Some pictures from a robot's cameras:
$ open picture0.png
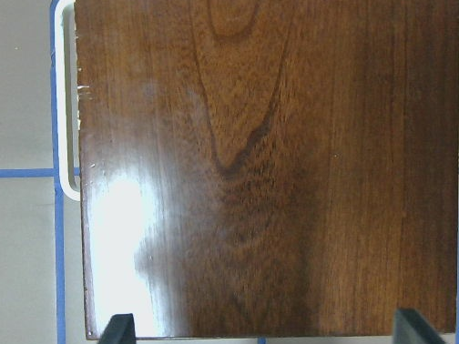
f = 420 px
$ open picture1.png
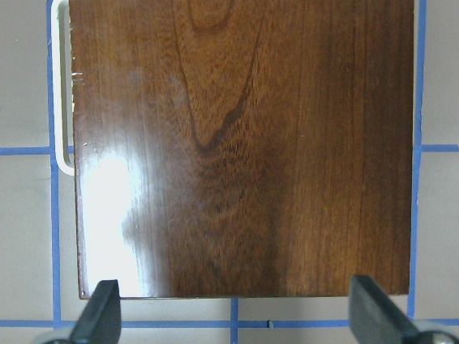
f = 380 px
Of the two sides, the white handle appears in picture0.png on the left.
